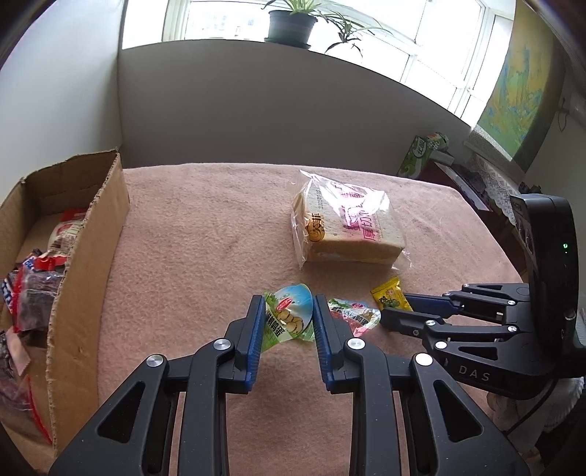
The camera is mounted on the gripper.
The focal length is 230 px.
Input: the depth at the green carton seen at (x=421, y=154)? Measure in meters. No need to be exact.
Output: around 0.79 meters
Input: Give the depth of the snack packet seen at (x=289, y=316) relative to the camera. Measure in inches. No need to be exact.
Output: around 4 inches
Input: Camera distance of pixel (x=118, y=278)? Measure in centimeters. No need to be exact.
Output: around 14 centimeters
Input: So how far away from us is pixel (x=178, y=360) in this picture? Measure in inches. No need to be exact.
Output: around 3 inches
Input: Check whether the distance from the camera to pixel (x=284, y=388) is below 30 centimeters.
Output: yes
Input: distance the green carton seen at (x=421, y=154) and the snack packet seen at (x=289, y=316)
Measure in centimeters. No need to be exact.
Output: around 97 centimeters
